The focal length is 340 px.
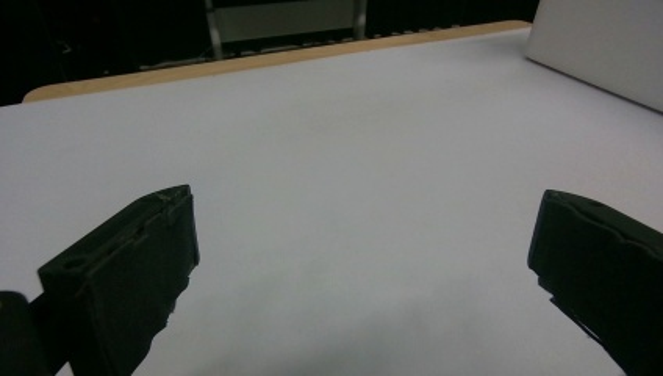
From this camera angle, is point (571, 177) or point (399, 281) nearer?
point (399, 281)

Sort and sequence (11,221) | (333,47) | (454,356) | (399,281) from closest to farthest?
(454,356) < (399,281) < (11,221) < (333,47)

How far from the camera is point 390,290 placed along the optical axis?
176mm

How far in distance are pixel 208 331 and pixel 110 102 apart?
0.27 m

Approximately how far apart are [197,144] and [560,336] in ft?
0.87

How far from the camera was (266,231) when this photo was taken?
0.20 metres

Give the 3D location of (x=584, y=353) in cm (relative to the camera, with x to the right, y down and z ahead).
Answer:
(11.5, 7.5, 15.4)

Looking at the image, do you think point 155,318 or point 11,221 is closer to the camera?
point 155,318

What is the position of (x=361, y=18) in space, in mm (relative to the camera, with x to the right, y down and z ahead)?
(157, -882, 1751)

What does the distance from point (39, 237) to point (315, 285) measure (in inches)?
6.46

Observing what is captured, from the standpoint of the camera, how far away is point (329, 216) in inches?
8.48

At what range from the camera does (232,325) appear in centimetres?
16.0

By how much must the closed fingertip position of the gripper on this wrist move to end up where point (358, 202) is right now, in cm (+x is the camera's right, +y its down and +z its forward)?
(0.8, 0.7, 11.4)

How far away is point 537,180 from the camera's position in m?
0.25

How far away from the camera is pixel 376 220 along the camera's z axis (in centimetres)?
21.4

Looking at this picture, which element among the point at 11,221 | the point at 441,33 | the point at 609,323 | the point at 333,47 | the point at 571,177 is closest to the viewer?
the point at 609,323

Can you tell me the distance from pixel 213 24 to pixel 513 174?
1608mm

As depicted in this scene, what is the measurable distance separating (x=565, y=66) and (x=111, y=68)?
6.081 ft

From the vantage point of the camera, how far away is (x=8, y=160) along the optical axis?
0.25m

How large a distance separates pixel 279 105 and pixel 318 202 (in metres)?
0.14

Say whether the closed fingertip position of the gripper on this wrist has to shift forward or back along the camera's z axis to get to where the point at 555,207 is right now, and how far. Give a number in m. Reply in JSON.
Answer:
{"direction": "back", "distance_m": 0.032}

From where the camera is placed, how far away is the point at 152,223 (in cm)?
7.0

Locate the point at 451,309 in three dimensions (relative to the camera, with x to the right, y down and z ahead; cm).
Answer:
(6.0, 6.0, 16.9)

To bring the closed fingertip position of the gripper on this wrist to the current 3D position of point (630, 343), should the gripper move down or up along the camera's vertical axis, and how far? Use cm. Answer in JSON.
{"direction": "down", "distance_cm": 2.8}

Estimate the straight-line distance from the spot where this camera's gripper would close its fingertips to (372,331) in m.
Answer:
0.08

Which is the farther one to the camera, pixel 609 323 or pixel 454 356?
pixel 454 356

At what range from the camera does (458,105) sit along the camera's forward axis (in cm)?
33.3
